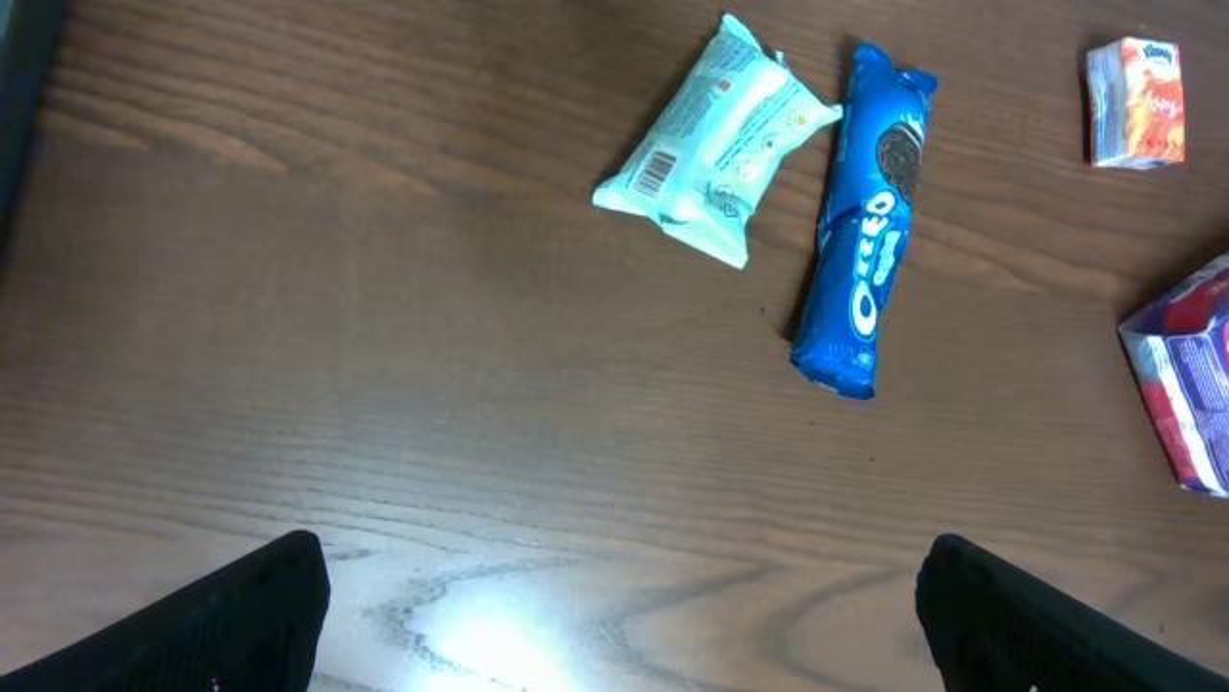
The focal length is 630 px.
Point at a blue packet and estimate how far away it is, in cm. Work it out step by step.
Pixel: (865, 222)
Opposite edges: (830, 386), (897, 70)
Size in pixels = √((897 - 830)² + (386 - 70)²) = 323 px
True size ≈ 17.8 cm
Distance from the camera = focal length × true size / size in pixels = 630 × 17.8 / 323 = 34.7 cm
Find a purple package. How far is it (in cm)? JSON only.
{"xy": [1176, 335], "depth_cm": 36.9}
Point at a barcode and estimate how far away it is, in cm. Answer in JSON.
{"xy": [655, 172], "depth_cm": 31.0}
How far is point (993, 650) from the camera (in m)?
0.08
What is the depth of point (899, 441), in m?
0.37
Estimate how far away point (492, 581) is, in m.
0.32
